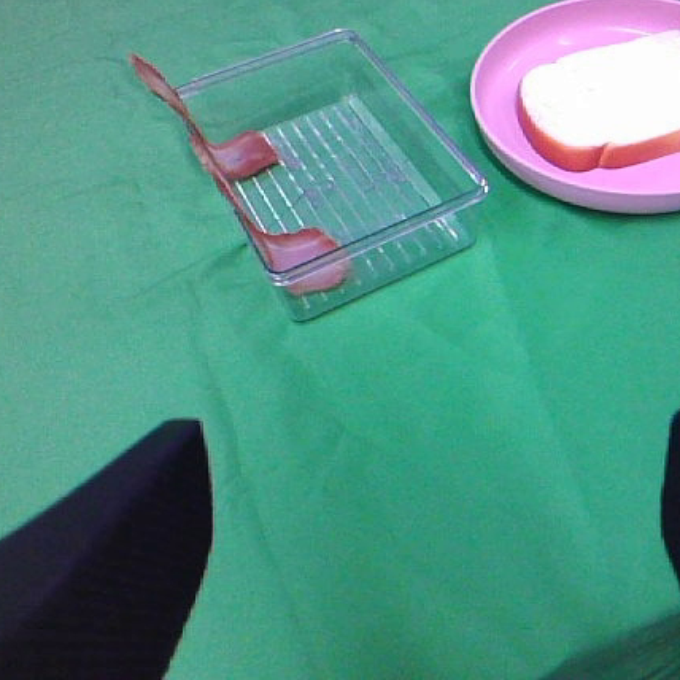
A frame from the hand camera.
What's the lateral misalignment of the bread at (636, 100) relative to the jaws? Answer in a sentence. The off-center distance of the bread at (636, 100) from the gripper centerline is 13.9 centimeters right.
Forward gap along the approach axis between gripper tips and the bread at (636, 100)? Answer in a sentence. Depth-wise, along the approach, the bread at (636, 100) lies in front of the fingers by 41.6 centimeters.
